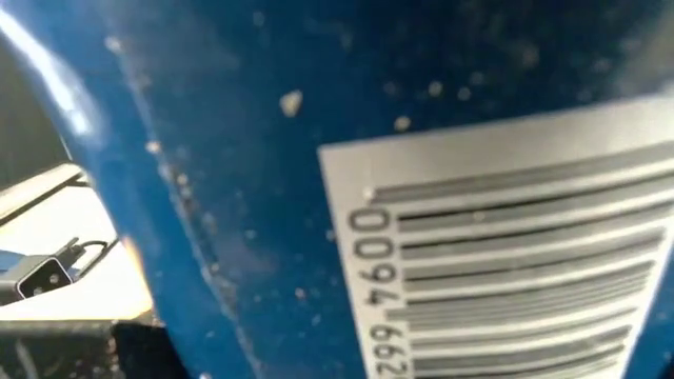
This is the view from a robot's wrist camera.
Input: the camera and point 462,259 more than 0.7 inches apart? Answer yes or no.
Output: yes
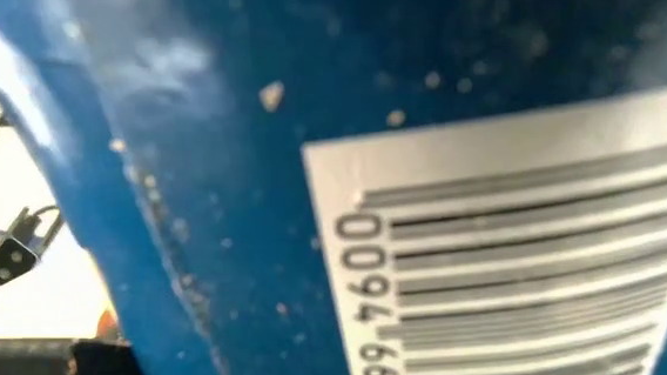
Input: the camera and point 27,242 more than 30 inches apart? Answer yes or no.
Output: no
